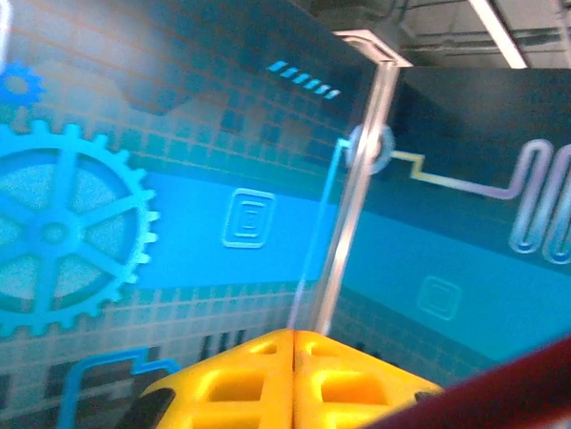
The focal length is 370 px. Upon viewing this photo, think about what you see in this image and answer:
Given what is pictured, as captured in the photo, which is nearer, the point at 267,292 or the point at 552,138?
the point at 552,138

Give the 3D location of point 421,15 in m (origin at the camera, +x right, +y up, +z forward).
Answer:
(1.397, 2.044, 3.774)

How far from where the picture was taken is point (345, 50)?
0.761 meters

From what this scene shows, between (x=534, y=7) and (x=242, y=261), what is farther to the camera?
(x=534, y=7)

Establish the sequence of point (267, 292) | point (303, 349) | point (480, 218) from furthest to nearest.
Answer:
point (267, 292) > point (480, 218) > point (303, 349)

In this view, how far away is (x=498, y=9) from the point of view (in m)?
2.394

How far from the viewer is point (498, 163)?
0.679m

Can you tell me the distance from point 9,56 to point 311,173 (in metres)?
0.537

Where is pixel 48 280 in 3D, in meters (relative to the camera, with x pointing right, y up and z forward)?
(-0.321, -0.089, 0.498)

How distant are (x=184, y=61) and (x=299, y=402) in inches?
22.30

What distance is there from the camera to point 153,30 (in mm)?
503

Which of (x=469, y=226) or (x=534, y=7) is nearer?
(x=469, y=226)

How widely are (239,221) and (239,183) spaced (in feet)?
0.241

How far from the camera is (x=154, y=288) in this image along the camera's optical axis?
613 millimetres

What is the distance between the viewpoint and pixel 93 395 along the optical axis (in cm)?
58.6

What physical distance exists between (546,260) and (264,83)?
572 millimetres

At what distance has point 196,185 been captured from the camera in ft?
2.020

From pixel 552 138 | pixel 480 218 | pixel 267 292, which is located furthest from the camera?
pixel 267 292

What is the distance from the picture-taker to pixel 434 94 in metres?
0.770

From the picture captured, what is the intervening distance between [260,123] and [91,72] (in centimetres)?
28.4

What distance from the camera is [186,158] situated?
0.589 metres

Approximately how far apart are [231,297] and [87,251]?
0.297 m

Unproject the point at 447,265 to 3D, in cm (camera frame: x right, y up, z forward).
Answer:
(32.3, -10.2, 73.3)
